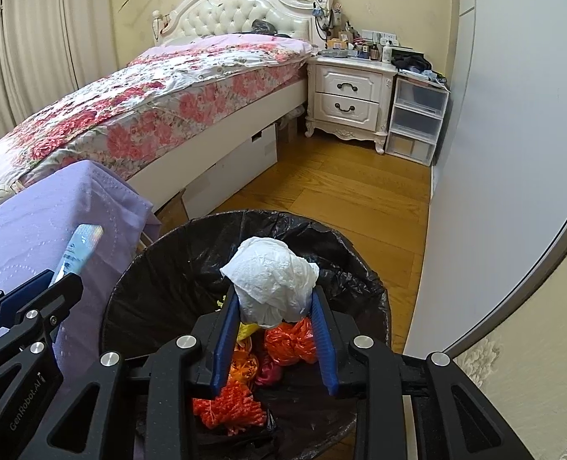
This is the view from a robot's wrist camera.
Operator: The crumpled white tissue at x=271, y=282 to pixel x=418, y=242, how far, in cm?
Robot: 108.6 centimeters
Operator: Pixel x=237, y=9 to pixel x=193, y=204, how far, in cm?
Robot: 176.3 centimeters
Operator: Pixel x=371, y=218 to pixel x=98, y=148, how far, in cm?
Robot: 108.5 centimeters
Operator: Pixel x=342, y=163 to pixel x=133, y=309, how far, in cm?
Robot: 141.1 centimeters
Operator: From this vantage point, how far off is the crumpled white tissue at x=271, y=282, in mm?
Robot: 108 millimeters
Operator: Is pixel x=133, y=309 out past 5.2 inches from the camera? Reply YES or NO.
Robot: YES
